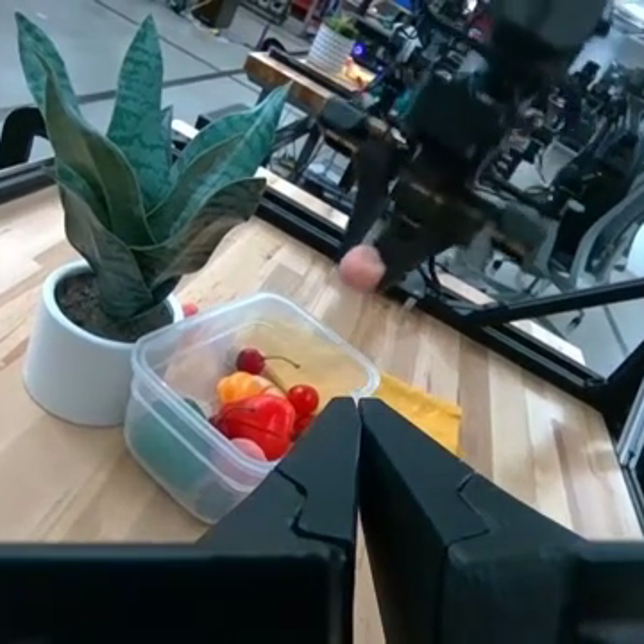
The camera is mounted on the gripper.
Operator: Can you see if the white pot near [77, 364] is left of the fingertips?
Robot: yep
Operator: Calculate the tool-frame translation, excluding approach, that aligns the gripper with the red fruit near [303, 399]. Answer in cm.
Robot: left 1.9, down 15.6
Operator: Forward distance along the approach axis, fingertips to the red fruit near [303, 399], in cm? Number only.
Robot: 31.7
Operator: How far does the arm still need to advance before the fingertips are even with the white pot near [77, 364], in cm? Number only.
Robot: 23.8
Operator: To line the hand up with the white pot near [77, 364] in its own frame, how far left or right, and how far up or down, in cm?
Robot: left 15.9, down 9.1
